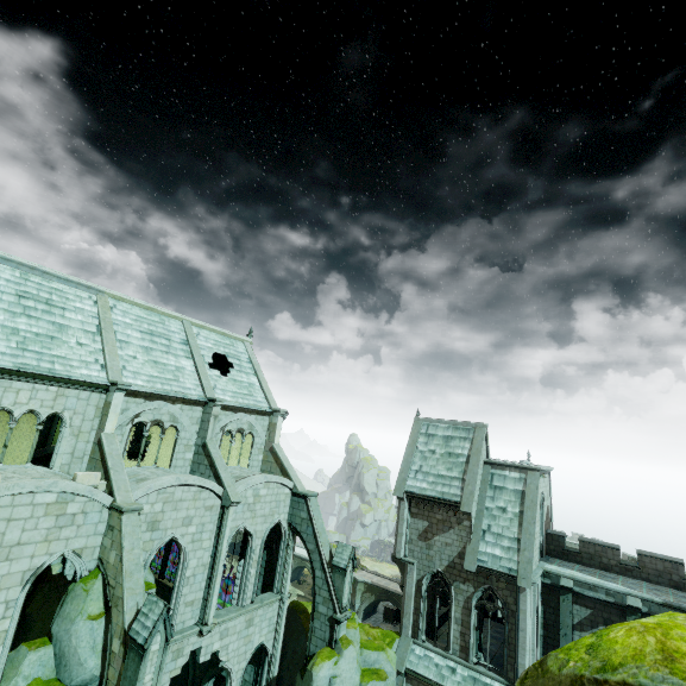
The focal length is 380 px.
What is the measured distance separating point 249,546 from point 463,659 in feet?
46.9

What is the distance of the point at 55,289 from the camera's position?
70.7 feet

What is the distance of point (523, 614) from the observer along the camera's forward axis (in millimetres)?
20940

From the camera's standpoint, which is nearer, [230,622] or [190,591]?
[190,591]

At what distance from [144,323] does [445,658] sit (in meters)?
27.8

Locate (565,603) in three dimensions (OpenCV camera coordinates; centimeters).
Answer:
(1342, 1575, 2258)

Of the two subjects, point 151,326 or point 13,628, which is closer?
point 13,628

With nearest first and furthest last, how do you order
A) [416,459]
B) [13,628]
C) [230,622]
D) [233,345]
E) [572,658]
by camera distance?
[572,658], [13,628], [230,622], [416,459], [233,345]

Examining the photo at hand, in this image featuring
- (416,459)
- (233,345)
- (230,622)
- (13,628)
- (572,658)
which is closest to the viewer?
(572,658)

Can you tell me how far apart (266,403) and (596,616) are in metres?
24.5

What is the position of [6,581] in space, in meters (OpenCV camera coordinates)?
(-11.89, 8.50, 13.83)

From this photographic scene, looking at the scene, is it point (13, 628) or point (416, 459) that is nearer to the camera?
point (13, 628)

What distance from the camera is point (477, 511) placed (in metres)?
24.7

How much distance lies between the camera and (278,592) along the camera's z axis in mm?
24419

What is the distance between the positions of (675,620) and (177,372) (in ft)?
80.3

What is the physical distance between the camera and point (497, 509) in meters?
24.4

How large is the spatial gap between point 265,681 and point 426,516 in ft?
45.2

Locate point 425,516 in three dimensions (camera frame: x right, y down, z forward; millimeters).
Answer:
(5613, 11872, 25734)

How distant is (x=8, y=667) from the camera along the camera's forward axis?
46.0 ft

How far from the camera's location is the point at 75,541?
15.6 metres

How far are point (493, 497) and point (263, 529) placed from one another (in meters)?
15.0

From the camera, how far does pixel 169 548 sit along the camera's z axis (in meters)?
31.9

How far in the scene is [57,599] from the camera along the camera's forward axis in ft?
86.1
